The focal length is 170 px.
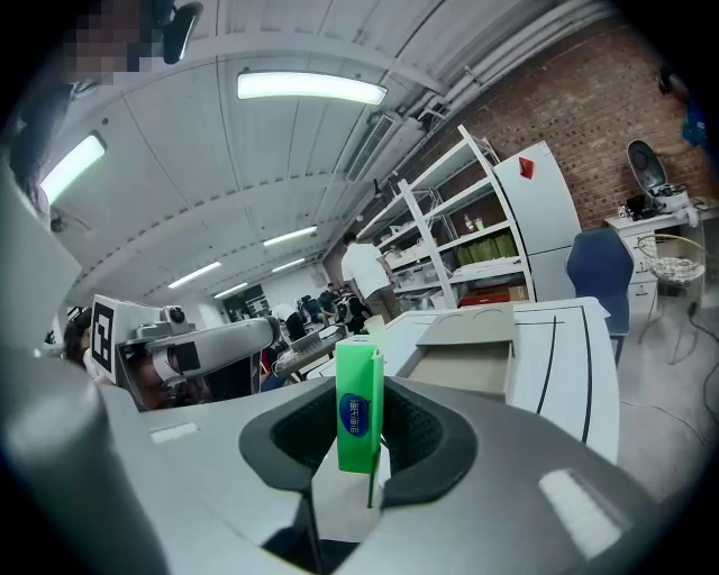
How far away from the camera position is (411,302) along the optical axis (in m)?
2.609

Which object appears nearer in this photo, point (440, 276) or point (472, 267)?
point (472, 267)

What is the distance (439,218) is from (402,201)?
23.45 inches

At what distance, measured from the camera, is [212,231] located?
2278mm

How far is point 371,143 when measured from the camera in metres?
1.796

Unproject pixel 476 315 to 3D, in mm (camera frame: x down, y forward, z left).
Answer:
(69, 420, -327)

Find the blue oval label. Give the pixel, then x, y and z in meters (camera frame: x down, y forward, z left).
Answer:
(353,413), at (0.069, 0.083, 0.004)

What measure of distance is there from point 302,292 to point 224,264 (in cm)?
237.5

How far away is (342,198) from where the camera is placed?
3406 millimetres

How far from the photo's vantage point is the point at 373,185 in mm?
3201

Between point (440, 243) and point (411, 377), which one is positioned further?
point (440, 243)

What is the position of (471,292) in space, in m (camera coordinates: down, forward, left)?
(0.027, 2.052, -1.494)

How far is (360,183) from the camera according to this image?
121.55 inches

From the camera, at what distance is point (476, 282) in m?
2.119

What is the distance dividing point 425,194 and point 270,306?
4.939 metres

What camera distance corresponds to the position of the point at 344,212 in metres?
4.245

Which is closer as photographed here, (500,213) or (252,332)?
(252,332)

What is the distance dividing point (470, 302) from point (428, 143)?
2.289 meters
